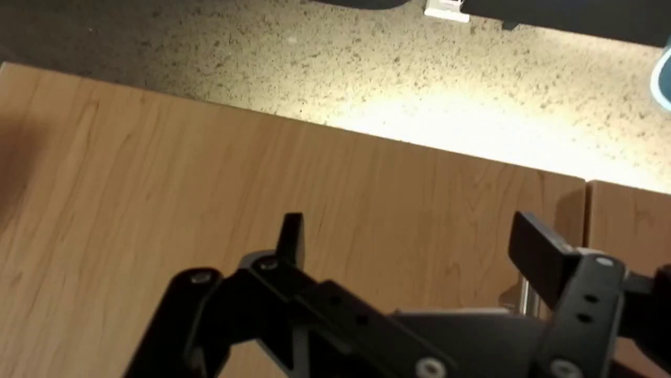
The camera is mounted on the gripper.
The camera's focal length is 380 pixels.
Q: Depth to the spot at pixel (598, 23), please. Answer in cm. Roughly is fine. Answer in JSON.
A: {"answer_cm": 55}
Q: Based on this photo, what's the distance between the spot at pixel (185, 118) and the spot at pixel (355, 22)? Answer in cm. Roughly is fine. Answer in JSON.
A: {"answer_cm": 43}
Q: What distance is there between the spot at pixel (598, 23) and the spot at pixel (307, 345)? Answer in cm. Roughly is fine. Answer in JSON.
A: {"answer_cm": 65}
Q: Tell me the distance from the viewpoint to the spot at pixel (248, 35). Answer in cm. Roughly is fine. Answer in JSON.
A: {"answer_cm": 60}
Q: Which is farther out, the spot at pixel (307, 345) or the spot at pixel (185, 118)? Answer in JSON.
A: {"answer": "spot at pixel (185, 118)"}
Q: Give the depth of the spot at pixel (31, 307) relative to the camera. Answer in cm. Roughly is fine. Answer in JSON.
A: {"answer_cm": 22}
